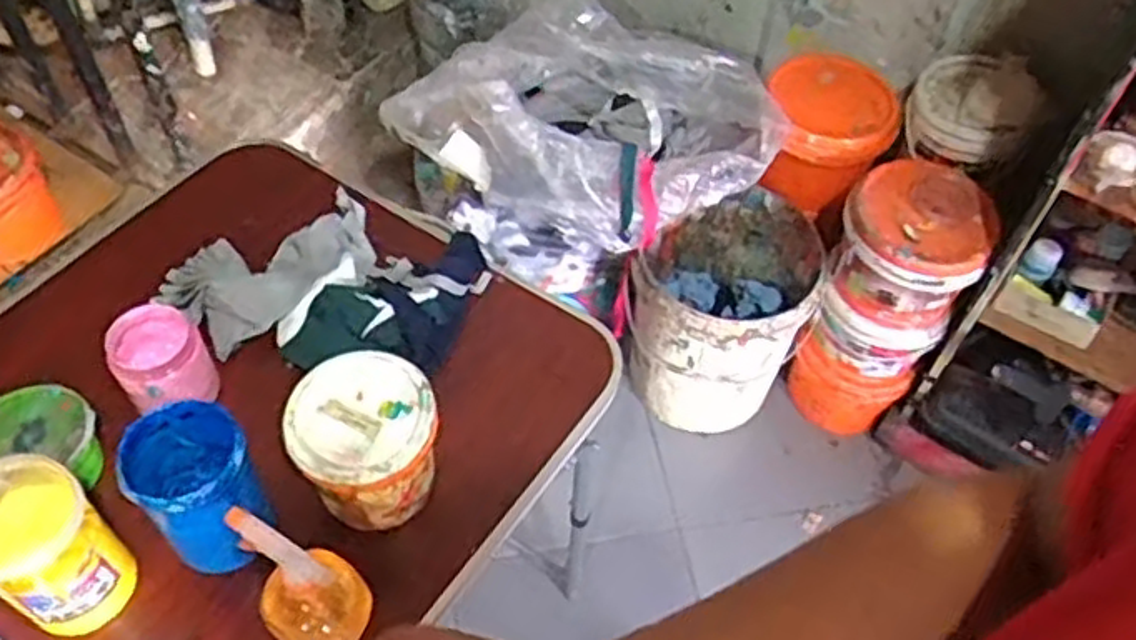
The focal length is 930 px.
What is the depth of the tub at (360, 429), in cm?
85.6
